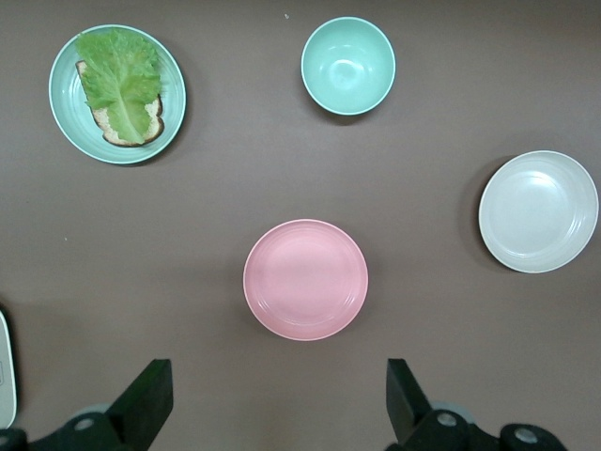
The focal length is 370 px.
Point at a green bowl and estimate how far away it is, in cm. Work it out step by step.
Location: (347, 66)
Edges: (300, 66), (395, 66)
Apparent size = 395 - 300 = 95 px
Real size ~ 13.7 cm
Depth = focal length * real size / apparent size = 370 * 13.7 / 95 = 53.4 cm
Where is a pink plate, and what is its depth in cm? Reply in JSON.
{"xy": [306, 278], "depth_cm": 59.8}
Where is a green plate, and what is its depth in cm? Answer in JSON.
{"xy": [57, 93], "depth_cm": 54.0}
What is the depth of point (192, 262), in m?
0.593
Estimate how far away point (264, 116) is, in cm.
56.9
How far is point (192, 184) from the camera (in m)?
0.578
